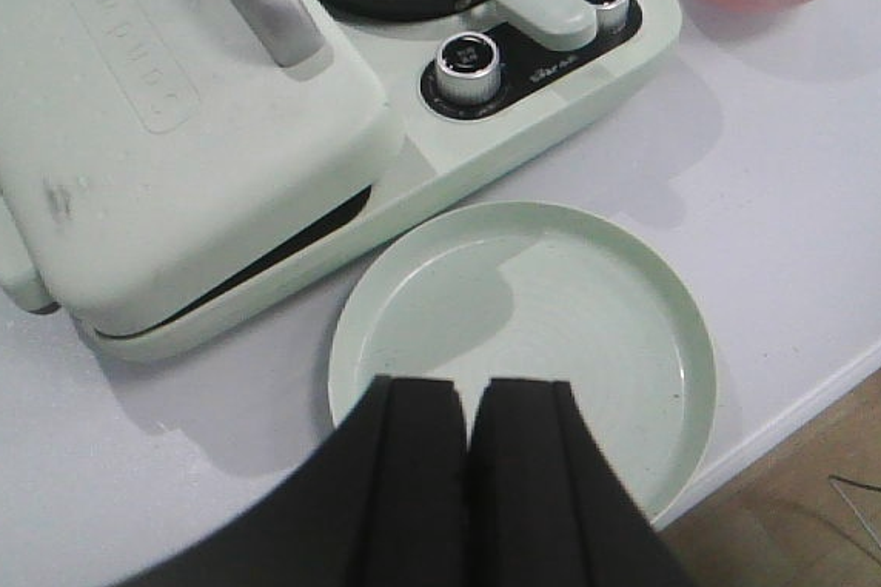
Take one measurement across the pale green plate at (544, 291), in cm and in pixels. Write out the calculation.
Physical size ~ 18.0 cm
Edge pixels: (357, 286), (715, 394)
Size in the image = sqrt((715 - 357)**2 + (394 - 286)**2) = 374 px
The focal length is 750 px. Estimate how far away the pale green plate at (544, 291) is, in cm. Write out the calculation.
Distance = focal length * physical size / size in the image = 750 * 18.0 / 374 = 36.1 cm
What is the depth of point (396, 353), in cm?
37.8
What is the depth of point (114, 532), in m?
0.35
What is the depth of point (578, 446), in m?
0.10
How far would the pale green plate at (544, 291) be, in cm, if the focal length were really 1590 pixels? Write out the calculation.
Distance = focal length * physical size / size in the image = 1590 * 18.0 / 374 = 76.5 cm
